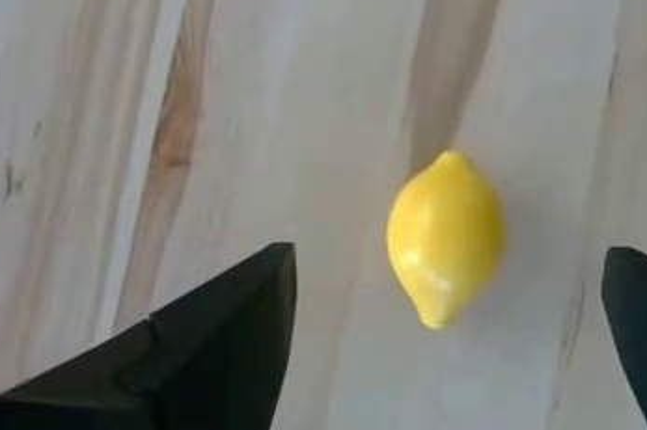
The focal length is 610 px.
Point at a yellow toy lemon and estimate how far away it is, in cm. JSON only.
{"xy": [448, 231], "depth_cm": 20.9}
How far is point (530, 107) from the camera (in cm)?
25.1
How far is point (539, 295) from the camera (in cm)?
24.9
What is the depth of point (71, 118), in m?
0.235
